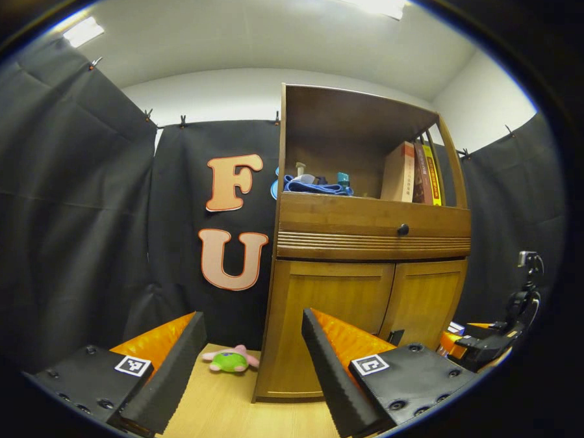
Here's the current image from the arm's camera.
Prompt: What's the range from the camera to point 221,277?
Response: 88.4 centimetres, roughly.

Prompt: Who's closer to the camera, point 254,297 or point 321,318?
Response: The closer one is point 321,318.

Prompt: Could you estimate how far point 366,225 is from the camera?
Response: Approximately 43.6 centimetres.

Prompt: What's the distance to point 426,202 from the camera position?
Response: Looks like 58.4 centimetres.

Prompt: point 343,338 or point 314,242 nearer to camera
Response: Point 343,338 is closer.

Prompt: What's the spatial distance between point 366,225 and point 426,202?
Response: About 33.0 centimetres, straight-line.

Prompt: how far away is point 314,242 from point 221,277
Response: About 64.1 centimetres apart.

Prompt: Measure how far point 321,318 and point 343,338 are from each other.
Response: Roughly 3.4 centimetres in a straight line.

